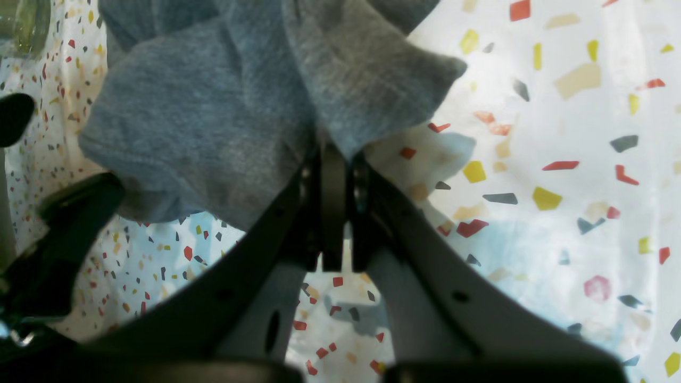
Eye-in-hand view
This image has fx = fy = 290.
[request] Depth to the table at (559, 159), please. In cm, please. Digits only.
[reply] 14.6
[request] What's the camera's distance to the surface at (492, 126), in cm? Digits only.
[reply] 15.8
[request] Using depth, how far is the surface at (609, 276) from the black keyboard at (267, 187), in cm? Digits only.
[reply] not in the image
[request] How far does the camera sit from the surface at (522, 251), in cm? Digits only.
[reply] 15.8
